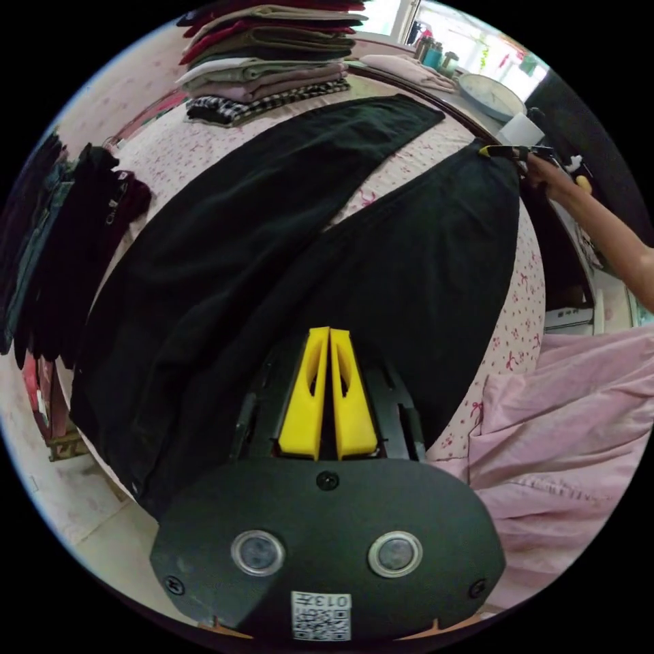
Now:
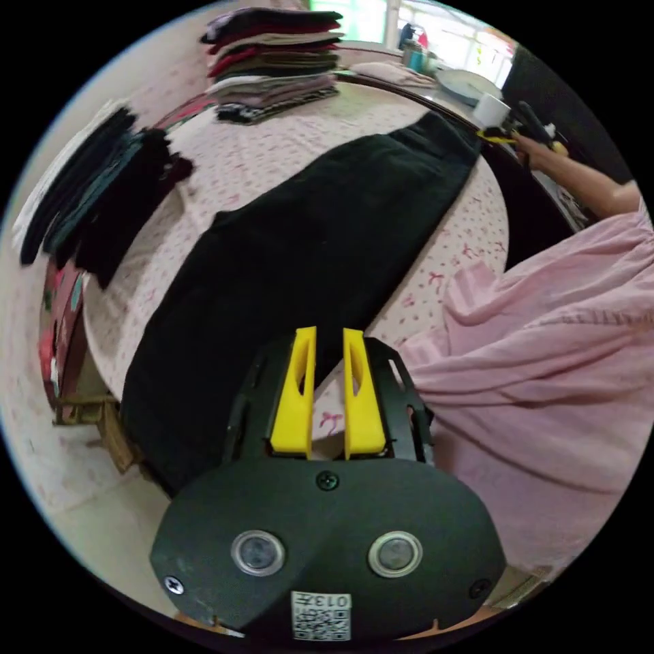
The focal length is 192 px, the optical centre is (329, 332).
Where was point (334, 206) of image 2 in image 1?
[381, 325]
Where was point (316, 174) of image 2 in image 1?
[349, 248]
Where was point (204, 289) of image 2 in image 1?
[207, 453]
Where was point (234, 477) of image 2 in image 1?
on the gripper
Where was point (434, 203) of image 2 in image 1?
[494, 303]
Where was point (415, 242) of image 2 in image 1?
[470, 372]
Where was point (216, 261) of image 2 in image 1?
[212, 419]
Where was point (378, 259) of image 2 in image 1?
[430, 409]
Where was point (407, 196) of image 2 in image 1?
[470, 297]
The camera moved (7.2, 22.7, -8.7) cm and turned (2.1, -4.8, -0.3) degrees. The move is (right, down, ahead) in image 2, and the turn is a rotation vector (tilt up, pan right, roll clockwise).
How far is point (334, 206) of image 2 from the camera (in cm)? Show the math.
Same point in image 1: (381, 325)
Lens distortion: too large to triangulate
Depth by eye ≈ 30.2 cm
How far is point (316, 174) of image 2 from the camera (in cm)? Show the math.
Same point in image 1: (349, 248)
Lens distortion: too large to triangulate
Depth by eye ≈ 31.3 cm
